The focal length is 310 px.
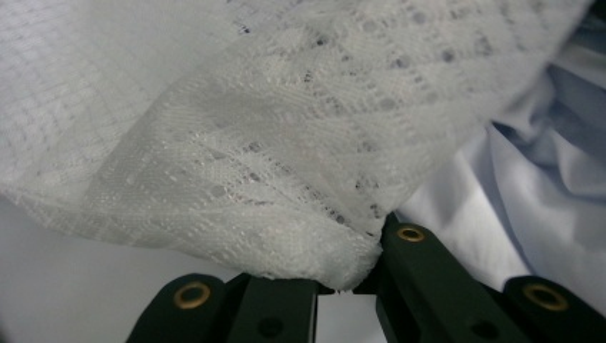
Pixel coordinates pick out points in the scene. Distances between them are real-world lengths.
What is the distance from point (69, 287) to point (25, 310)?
16 mm

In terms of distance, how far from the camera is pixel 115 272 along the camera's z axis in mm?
133

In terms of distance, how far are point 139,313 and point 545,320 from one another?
13.9 cm

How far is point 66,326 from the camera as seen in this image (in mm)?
124

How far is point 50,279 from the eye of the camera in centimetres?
12.9

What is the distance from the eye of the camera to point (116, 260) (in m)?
0.14

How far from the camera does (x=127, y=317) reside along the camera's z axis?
0.13 m

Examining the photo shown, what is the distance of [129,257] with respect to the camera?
0.14m

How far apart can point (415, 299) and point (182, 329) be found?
0.04 metres

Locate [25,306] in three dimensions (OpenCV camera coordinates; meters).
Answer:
(-0.112, 0.055, 0.124)

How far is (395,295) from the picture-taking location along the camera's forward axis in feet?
0.22

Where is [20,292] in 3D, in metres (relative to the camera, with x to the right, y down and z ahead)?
(-0.115, 0.050, 0.126)

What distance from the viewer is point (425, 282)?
2.25 inches

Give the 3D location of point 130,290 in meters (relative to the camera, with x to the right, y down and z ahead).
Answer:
(-0.073, 0.051, 0.132)

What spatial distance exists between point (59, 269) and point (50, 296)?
0.42 inches

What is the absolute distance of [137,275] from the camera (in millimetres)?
134
